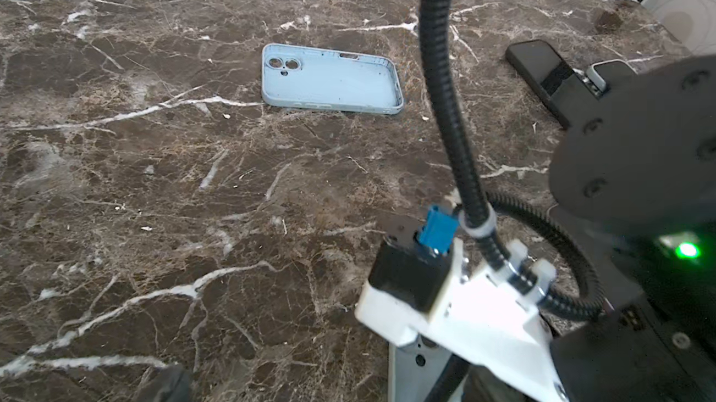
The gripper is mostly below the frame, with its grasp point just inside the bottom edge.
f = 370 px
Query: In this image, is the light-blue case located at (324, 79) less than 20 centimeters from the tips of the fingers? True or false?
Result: False
